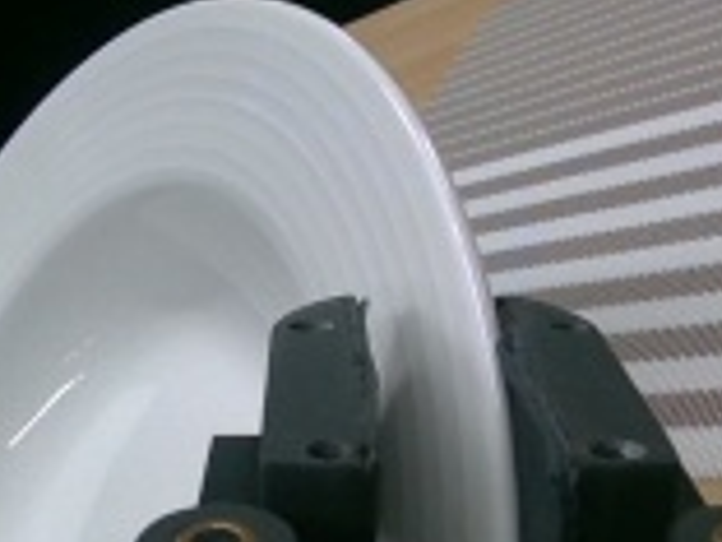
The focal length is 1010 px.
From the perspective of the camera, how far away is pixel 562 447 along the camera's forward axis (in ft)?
0.255

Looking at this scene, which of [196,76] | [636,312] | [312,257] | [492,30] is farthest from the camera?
[492,30]

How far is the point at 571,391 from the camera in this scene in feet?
0.280

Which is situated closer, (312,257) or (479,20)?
(312,257)

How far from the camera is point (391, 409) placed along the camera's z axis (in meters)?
0.109

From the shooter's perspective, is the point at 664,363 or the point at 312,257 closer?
the point at 312,257

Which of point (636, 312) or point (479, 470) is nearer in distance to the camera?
point (479, 470)

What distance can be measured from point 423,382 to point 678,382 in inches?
6.45

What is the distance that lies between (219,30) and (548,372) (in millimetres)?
123

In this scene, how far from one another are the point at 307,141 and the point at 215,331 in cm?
5.0

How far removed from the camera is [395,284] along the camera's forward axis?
0.392 feet

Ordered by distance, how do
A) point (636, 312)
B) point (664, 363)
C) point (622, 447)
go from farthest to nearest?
1. point (636, 312)
2. point (664, 363)
3. point (622, 447)

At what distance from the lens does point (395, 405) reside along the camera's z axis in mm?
108

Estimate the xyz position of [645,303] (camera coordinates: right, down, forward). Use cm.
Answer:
(7.8, 0.9, 27.7)

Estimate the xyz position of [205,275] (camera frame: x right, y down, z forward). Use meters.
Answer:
(-0.031, 0.001, 0.198)

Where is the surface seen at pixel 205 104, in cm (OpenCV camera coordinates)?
(-2.9, -3.1, 19.1)

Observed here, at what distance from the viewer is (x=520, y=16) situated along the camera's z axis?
496mm

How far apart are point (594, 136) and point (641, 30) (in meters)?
0.068

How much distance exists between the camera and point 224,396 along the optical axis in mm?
190

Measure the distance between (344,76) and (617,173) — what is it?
0.196m

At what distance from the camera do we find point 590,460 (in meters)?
0.075

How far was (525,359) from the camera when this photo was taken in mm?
91

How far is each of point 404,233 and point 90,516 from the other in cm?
12.0
